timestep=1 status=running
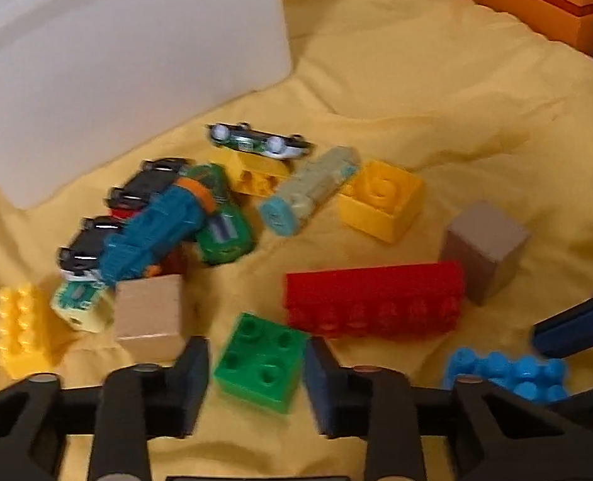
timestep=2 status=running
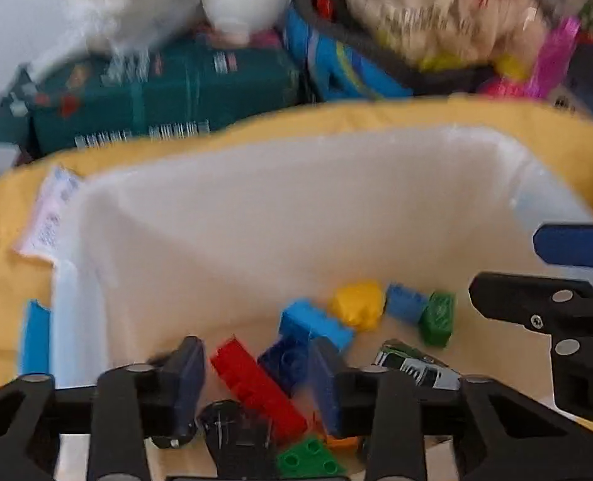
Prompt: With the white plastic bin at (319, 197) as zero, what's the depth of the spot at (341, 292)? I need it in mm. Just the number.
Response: 41

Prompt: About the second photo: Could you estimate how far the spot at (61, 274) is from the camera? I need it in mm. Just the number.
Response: 174

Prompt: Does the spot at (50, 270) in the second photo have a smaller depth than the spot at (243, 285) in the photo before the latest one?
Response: No.

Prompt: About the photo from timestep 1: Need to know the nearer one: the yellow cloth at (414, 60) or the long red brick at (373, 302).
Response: long red brick

